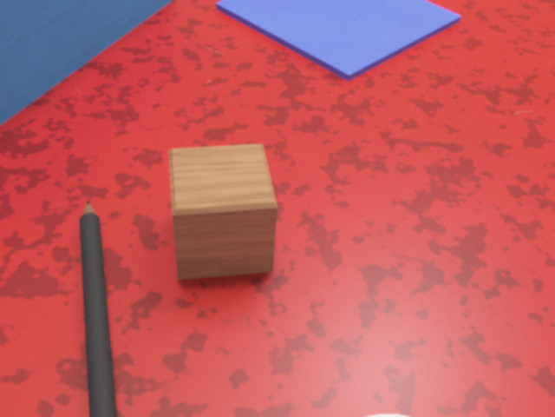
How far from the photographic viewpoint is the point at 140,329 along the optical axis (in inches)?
8.58

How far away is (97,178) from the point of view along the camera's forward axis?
27.4 cm

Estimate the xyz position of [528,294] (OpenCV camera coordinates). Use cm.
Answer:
(9.5, 3.2, 23.9)

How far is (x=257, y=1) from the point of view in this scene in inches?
15.66

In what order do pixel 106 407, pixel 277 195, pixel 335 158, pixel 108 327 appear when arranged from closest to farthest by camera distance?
1. pixel 106 407
2. pixel 108 327
3. pixel 277 195
4. pixel 335 158

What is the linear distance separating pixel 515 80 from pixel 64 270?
0.851 ft

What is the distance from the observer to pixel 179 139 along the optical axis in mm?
297

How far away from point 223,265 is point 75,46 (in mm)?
166

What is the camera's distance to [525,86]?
1.143 feet

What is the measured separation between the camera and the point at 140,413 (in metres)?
0.195

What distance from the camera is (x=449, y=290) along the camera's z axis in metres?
0.238

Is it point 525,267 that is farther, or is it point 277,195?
point 277,195

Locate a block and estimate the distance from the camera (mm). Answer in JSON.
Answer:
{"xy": [222, 210], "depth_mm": 213}

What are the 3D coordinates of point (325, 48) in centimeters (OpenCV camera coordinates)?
(2.7, -9.1, 35.9)

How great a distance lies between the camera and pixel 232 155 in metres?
0.234

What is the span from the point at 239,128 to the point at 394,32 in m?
0.131

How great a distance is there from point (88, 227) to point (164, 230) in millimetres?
29

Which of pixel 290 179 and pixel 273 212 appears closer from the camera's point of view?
pixel 273 212
